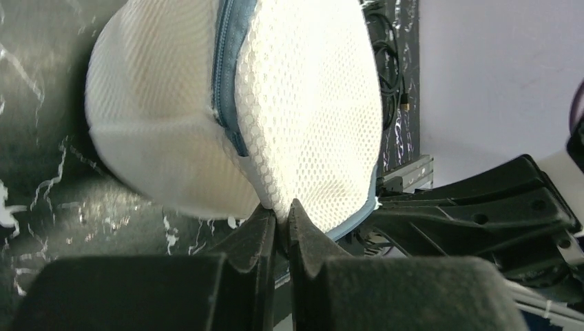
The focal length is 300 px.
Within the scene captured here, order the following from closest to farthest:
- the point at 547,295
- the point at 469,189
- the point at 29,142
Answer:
the point at 29,142, the point at 469,189, the point at 547,295

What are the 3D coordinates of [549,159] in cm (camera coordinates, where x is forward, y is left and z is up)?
(21.3, -19.1, 0.6)

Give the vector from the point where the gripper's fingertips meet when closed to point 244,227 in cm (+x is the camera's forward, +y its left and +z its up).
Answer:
(-4.8, 1.2, -0.2)

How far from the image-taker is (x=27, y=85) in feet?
0.59

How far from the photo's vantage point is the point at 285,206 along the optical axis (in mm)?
119

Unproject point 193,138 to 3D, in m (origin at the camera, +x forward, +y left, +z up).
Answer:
(0.135, 0.042, 0.013)

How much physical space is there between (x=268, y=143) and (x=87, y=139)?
0.16 m

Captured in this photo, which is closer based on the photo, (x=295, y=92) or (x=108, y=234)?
(x=295, y=92)

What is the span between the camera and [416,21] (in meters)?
0.61

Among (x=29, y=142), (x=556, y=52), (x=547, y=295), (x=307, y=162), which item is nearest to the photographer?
(x=307, y=162)

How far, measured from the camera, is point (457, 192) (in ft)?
0.70

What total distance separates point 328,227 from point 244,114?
0.10 metres

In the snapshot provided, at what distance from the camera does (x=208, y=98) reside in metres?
0.11

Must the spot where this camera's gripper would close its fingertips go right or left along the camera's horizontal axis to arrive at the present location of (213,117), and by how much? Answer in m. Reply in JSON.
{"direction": "left", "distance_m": 0.025}

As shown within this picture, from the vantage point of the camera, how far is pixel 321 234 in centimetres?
9.5

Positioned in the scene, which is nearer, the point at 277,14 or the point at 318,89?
the point at 277,14

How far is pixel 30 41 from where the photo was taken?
7.01 inches

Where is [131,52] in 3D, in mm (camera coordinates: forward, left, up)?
(155, 81, 61)

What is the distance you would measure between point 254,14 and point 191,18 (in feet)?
0.14

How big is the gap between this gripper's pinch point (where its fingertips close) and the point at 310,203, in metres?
0.02

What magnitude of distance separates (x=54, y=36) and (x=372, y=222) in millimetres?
247

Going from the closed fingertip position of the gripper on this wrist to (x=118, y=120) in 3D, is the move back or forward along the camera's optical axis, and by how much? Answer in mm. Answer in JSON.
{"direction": "forward", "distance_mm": 21}

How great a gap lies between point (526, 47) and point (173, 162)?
68.3 cm

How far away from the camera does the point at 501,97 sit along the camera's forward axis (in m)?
0.59

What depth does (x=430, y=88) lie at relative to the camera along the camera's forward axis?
680 mm

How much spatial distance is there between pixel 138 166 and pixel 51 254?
8.6cm

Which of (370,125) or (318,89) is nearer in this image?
(318,89)
